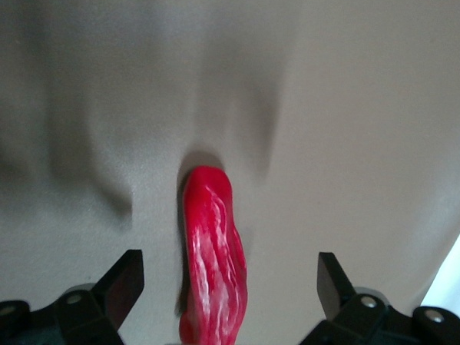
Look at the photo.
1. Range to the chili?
Approximately 0.158 meters
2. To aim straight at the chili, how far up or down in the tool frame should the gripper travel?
0.011 meters up
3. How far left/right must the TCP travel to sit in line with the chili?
0.007 meters to the left
